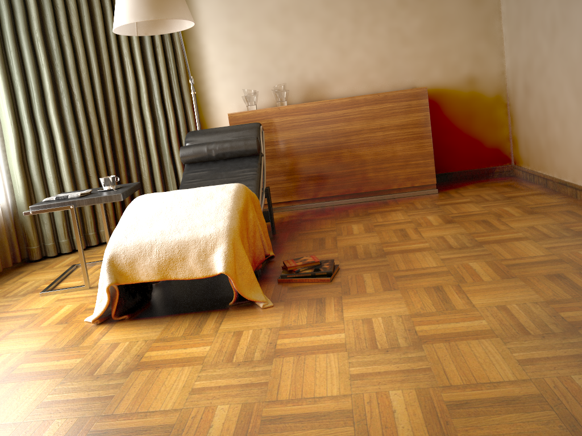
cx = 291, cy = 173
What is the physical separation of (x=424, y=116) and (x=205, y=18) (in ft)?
7.07

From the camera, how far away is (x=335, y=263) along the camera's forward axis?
2.74 m

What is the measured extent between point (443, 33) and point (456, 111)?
27.8 inches

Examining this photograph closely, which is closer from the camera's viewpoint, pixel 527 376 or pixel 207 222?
pixel 527 376

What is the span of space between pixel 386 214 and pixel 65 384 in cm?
250

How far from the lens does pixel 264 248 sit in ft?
8.96

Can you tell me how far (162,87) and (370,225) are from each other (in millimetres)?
2180

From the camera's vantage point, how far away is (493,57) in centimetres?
447

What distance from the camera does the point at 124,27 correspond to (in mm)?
2896

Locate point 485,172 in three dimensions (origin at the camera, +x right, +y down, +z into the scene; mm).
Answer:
(1786, -5, 4607)

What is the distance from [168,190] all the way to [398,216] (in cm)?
201

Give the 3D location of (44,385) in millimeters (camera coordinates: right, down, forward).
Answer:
(-890, 766, 1810)

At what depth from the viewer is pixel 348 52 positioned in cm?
455

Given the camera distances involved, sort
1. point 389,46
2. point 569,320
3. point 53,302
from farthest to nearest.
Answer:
point 389,46 > point 53,302 > point 569,320

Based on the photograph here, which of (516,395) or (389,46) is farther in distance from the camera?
(389,46)

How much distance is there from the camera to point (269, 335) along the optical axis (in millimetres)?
1965

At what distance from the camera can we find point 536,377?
146cm

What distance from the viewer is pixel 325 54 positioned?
4563 mm

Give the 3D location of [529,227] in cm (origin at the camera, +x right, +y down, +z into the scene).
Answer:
(139, 32, 292)

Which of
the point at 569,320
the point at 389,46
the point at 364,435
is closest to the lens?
the point at 364,435

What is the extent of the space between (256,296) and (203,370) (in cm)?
55

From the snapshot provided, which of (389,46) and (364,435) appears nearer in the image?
(364,435)

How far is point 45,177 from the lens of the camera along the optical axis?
3758mm
